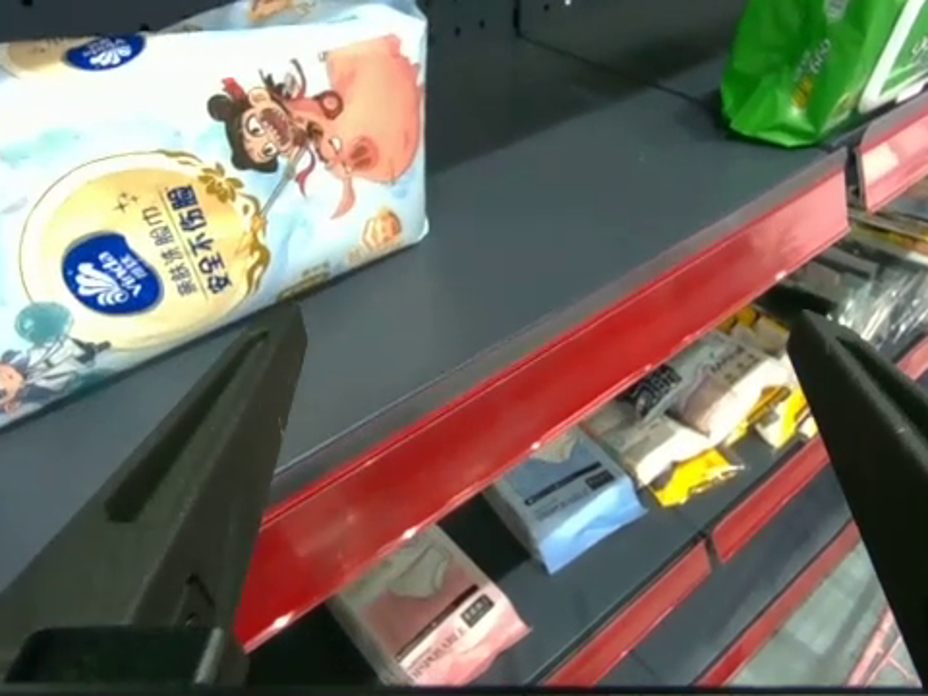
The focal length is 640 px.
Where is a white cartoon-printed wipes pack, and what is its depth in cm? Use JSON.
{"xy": [157, 194], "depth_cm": 22.0}
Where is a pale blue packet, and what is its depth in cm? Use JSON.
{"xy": [563, 519], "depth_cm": 61.4}
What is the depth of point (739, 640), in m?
0.92
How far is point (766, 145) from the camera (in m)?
0.37
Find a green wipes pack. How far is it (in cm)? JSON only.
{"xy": [834, 58], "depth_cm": 33.2}
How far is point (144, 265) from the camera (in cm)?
22.9
